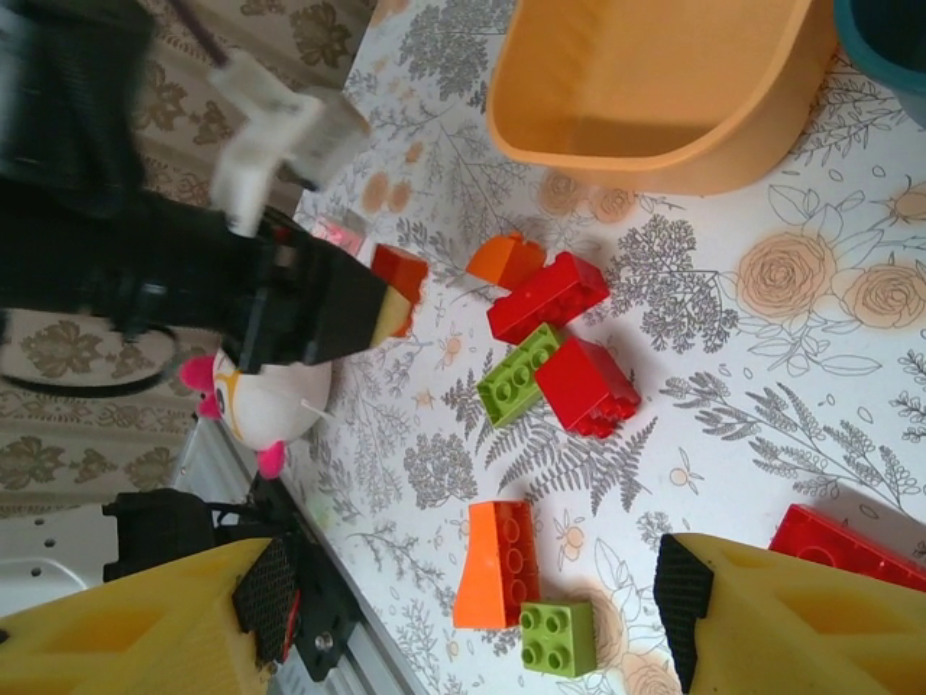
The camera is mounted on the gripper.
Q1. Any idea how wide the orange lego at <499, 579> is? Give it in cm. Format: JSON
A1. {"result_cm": 4.1}

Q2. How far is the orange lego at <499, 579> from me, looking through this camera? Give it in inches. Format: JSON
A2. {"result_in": 11.5}

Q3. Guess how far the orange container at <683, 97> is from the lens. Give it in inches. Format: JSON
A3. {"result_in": 11.9}

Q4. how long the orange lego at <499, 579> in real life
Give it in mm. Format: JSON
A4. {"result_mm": 63}

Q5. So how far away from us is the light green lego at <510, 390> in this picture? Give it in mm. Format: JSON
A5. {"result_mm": 336}

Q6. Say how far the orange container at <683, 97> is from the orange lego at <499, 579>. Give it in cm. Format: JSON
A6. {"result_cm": 27.3}

